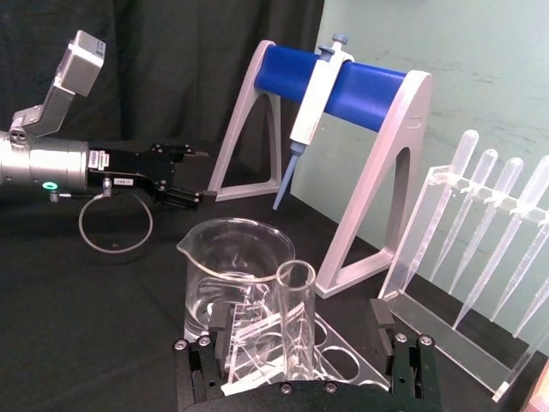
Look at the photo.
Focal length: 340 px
Please report the distance between the lens and the point at (31, 58). I need it in centimeters. Leave out the unit.
63.6
Please report the distance between the lens and the point at (82, 363). I need it in centimeters. Leave out the unit.
29.7
Please report the distance between the lens and the point at (19, 266). I need it in centimeters. Leave out the unit.
38.3
Please report the distance between the lens and the point at (73, 384). I need it in centimeters. Leave out the unit.
28.0
Please report the distance between the lens and the point at (24, 321). I need it in centimeters. Leave out the unit.
32.3
Please report the distance between the lens and the point at (196, 73). I need it in centimeters. Leave out the unit.
83.0
